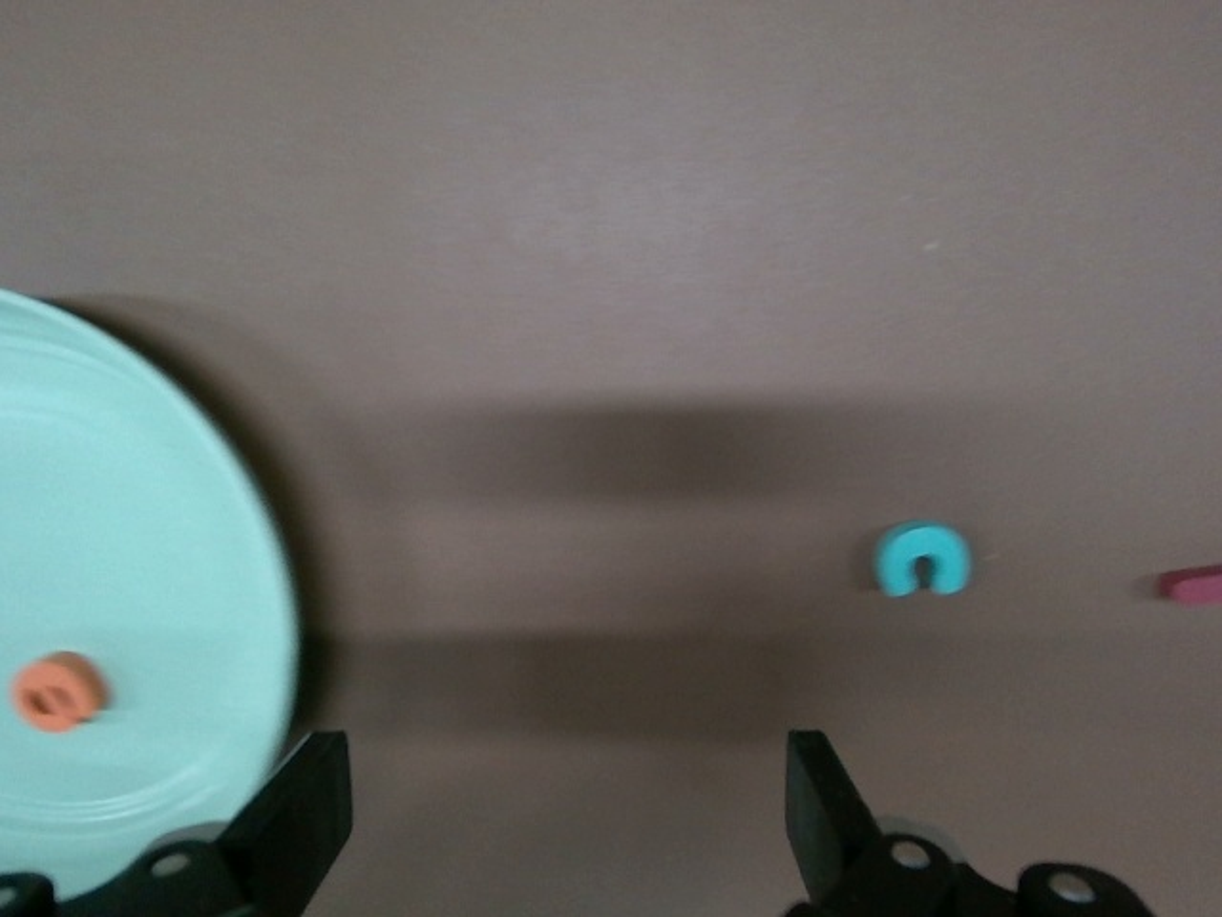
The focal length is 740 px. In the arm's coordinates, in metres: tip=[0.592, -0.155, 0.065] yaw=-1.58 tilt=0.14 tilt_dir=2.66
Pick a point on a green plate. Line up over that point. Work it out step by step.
Green plate: pixel (142, 558)
Spot straight below the gripper: (598, 614)
Error right in the image ≈ -0.145 m
Error up in the image ≈ 0.021 m
Image right, in the arm's axes = (cos(yaw), sin(yaw)) = (cos(-1.58), sin(-1.58)) = (-0.009, -1.000)
Image up, in the arm's axes = (-sin(yaw), cos(yaw)) = (1.000, -0.009)
Move = error right · image right + error up · image up = -0.145 · (-0.009, -1.000) + 0.021 · (1.000, -0.009) = (0.022, 0.145) m
New position = tip + move = (0.592, -0.155) + (0.022, 0.145) = (0.614, -0.010) m
Distance to move = √(0.022² + 0.145²) = 0.147 m
Lined up to begin with (within 0.02 m)? 0.147 ≥ 0.02, so no
